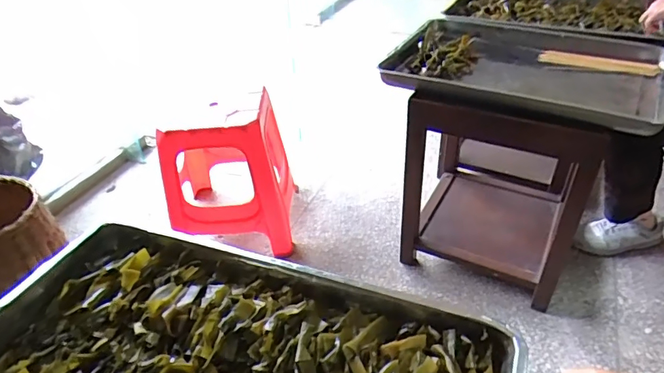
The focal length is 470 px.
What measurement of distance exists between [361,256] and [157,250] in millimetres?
795

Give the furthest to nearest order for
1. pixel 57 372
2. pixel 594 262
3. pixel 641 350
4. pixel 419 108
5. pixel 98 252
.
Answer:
pixel 594 262
pixel 641 350
pixel 419 108
pixel 98 252
pixel 57 372

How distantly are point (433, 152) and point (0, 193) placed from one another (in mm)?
1250

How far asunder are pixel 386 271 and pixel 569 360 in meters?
0.487

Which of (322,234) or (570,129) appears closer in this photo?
(570,129)

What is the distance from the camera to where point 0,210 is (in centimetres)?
112.4

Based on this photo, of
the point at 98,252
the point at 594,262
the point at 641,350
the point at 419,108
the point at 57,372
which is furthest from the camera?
the point at 594,262

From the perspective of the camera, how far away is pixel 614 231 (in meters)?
1.244

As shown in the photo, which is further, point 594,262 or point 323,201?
point 323,201

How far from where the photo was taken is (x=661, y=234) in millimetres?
1268

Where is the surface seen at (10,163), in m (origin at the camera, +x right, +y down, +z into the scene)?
(-1.041, -0.075, 1.514)

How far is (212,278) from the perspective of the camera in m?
0.624

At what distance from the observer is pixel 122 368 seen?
0.532 m

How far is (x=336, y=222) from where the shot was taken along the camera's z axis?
1.484 meters

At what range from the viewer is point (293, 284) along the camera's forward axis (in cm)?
58.6

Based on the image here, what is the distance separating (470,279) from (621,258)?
40.9 centimetres

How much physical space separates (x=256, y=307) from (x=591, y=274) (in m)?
1.039

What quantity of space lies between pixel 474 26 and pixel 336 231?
2.281 ft

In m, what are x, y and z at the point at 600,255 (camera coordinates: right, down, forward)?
(0.728, 0.187, 1.267)

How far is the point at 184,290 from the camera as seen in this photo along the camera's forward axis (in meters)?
0.603

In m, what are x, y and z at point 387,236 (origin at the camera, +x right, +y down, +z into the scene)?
(0.169, 0.151, 1.410)

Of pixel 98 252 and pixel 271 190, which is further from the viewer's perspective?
pixel 271 190

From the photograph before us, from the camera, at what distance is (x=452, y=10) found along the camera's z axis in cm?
113.1
